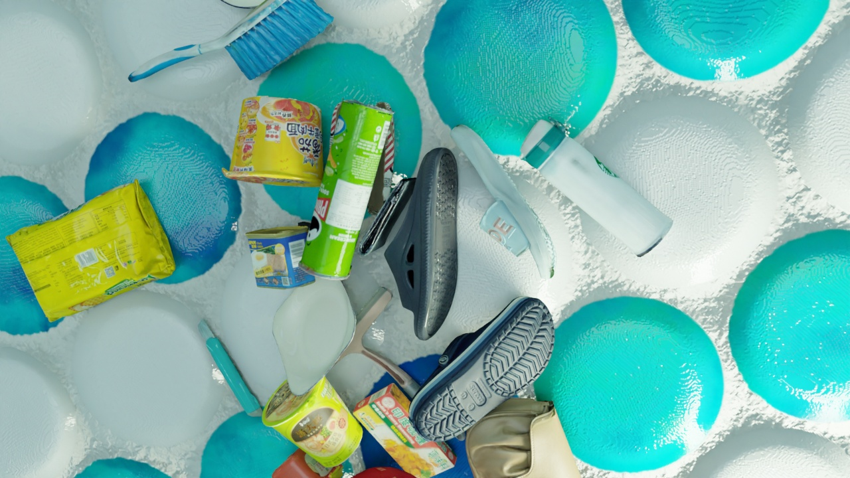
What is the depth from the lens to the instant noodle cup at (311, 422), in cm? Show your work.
Edge pixels: (277, 388), (358, 446)
Real span parallel to the image plane ≈ 14.7 cm
Apparent span = sqrt((358 - 277)^2 + (446 - 388)^2) = 100 px
Focal length ≈ 610 px
Depth = focal length * real span / apparent span = 610 * 14.7 / 100 = 89.7 cm
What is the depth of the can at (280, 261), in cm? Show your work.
Edge pixels: (246, 237), (308, 228)
Real span parallel to the image plane ≈ 9.1 cm
Apparent span = sqrt((308 - 246)^2 + (237 - 228)^2) = 63 px
Depth = focal length * real span / apparent span = 610 * 9.1 / 63 = 88.1 cm
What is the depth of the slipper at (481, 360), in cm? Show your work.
Edge pixels: (410, 419), (552, 318)
Real span parallel to the image plane ≈ 24.9 cm
Apparent span = sqrt((552 - 410)^2 + (419 - 318)^2) = 174 px
Depth = focal length * real span / apparent span = 610 * 24.9 / 174 = 87.3 cm
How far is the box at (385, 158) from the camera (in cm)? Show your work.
Edge pixels: (336, 104), (378, 211)
Real span parallel to the image plane ≈ 16.3 cm
Apparent span = sqrt((378 - 336)^2 + (211 - 104)^2) = 115 px
Depth = focal length * real span / apparent span = 610 * 16.3 / 115 = 86.5 cm
